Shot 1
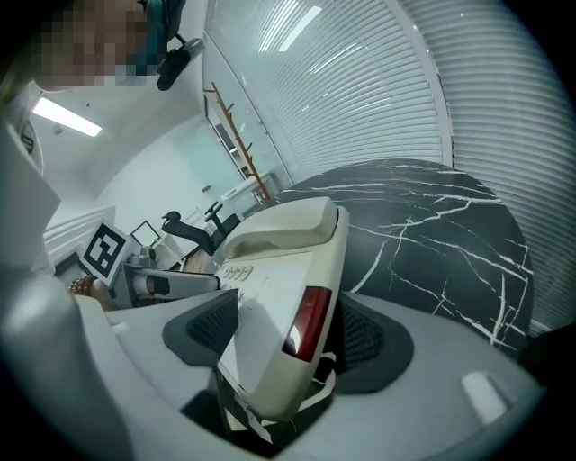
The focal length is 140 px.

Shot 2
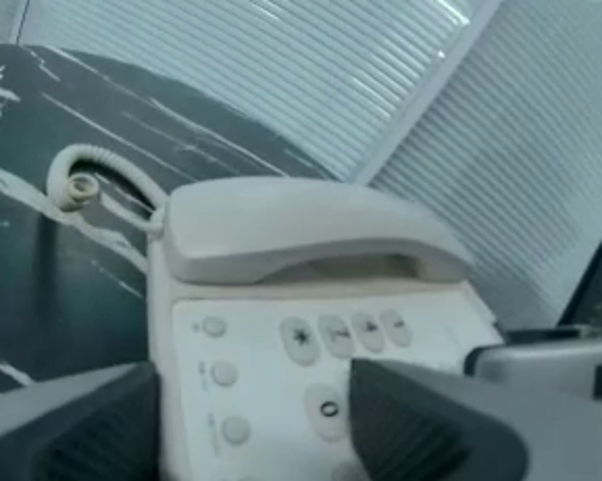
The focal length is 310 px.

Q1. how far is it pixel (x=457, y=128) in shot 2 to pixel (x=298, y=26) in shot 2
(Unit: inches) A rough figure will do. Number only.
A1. 18

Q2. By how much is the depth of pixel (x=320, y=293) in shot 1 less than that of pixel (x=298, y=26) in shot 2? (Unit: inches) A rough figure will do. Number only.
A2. 23

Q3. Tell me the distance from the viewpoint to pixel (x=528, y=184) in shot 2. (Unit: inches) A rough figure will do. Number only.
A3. 31

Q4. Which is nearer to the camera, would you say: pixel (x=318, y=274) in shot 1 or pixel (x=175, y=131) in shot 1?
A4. pixel (x=318, y=274) in shot 1

